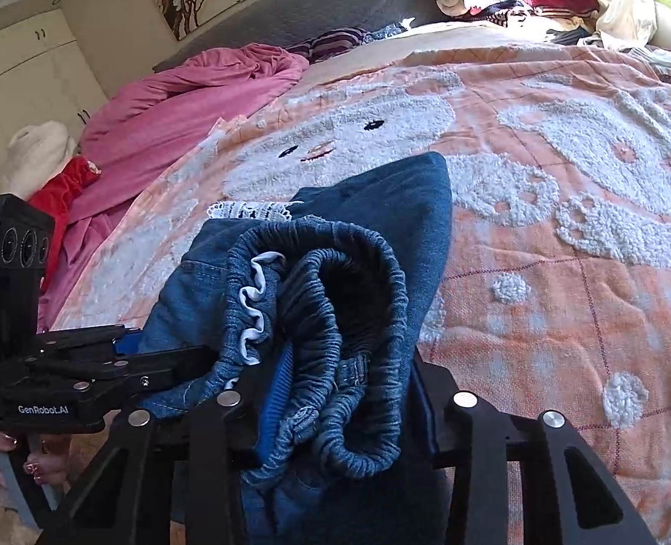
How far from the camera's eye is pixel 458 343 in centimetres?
12.1

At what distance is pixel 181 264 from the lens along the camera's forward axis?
0.178 metres

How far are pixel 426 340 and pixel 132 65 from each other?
306.7cm

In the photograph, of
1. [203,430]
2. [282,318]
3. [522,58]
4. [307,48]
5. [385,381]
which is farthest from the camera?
[307,48]

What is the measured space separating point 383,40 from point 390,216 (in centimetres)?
156.6

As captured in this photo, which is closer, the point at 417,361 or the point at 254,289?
the point at 417,361

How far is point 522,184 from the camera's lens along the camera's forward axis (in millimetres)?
157

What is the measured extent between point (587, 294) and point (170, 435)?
0.543ft

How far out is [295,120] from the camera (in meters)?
0.486

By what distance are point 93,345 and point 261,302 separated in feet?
0.460

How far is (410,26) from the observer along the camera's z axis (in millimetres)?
1418

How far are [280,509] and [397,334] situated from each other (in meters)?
0.075

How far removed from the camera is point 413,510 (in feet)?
0.263

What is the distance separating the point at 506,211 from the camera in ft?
0.493

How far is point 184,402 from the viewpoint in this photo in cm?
11.7

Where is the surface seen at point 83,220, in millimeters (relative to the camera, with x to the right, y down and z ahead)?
(-578, -114, 520)

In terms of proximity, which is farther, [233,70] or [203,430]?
[233,70]

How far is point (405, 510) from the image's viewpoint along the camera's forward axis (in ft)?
0.265

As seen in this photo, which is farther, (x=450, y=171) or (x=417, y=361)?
(x=450, y=171)

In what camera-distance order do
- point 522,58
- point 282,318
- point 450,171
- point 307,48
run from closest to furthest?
point 282,318
point 450,171
point 522,58
point 307,48

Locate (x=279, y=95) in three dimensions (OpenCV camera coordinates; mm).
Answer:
(-202, -618, 939)

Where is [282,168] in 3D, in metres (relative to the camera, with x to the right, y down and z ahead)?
(-0.061, -0.117, 0.330)

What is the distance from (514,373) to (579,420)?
0.119 feet
